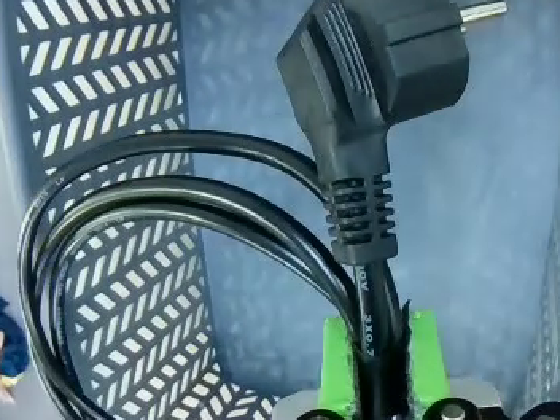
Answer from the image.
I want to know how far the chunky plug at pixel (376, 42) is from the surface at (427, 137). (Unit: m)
About 0.165 m.
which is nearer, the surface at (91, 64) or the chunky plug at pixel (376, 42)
Should be the chunky plug at pixel (376, 42).
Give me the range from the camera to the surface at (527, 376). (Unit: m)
The depth is 0.290 m.
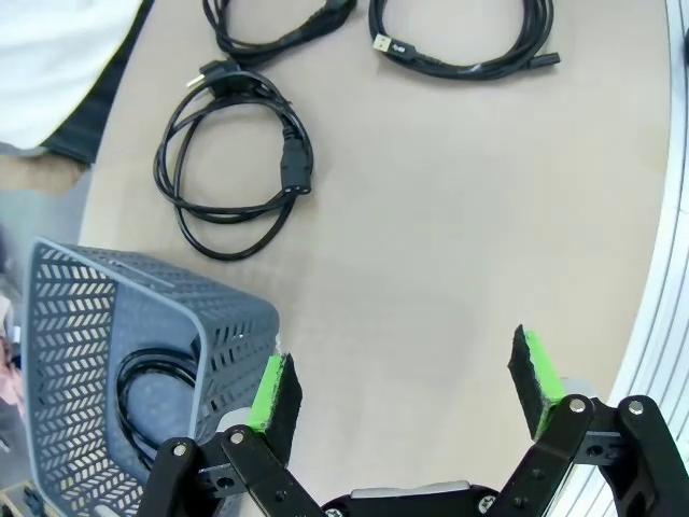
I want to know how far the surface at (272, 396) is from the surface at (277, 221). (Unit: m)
About 0.236 m.
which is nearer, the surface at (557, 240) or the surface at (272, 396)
Should be the surface at (272, 396).
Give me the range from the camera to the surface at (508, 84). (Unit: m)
The depth is 0.288 m.
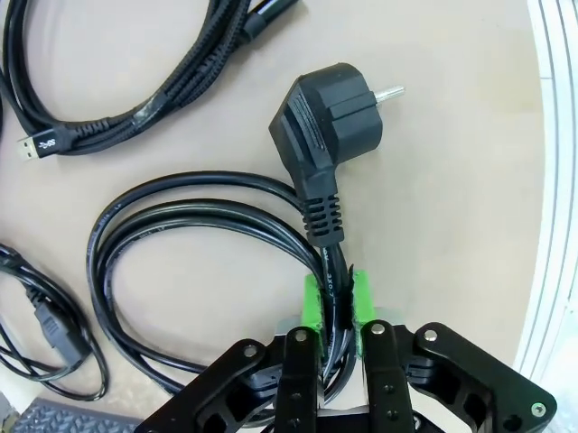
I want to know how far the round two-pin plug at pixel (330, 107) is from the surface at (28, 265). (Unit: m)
About 0.222 m.
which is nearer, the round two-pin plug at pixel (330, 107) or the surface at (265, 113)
Should be the round two-pin plug at pixel (330, 107).
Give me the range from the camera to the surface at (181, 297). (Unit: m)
The depth is 0.182 m.
